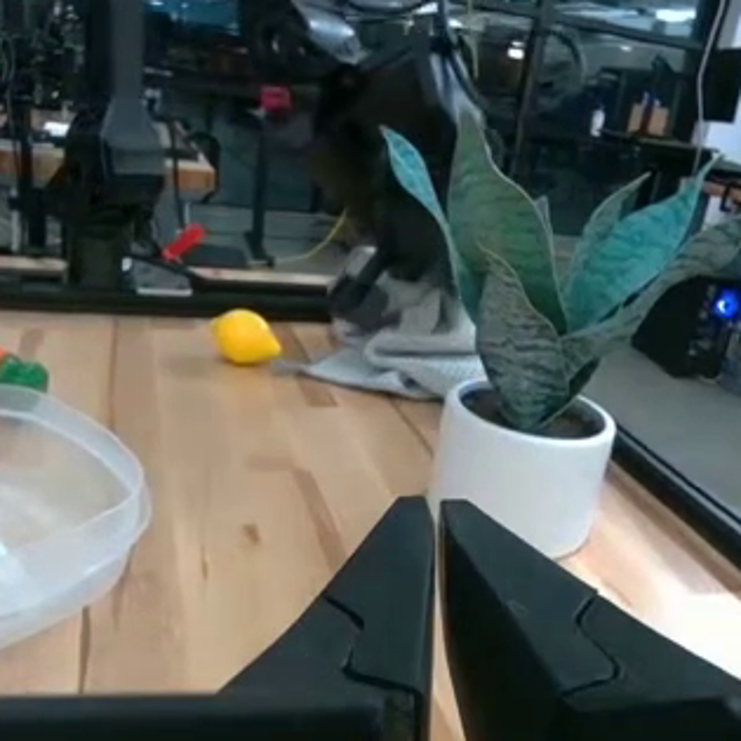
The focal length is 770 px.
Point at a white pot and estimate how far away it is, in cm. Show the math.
Pixel: (528, 476)
Edge pixels: (435, 454), (600, 483)
Apparent size = √((600 - 435)² + (483 - 454)²) = 168 px
Actual size ≈ 9.5 cm
Distance from the camera = focal length × actual size / apparent size = 770 × 9.5 / 168 = 43.5 cm
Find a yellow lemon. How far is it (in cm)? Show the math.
Pixel: (245, 335)
Edge pixels: (231, 310), (257, 363)
Apparent size = √((257 - 231)² + (363 - 310)²) = 59 px
Actual size ≈ 4.9 cm
Distance from the camera = focal length × actual size / apparent size = 770 × 4.9 / 59 = 63.9 cm
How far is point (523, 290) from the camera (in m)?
0.376
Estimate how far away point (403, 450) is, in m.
0.538
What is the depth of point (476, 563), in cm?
8.4
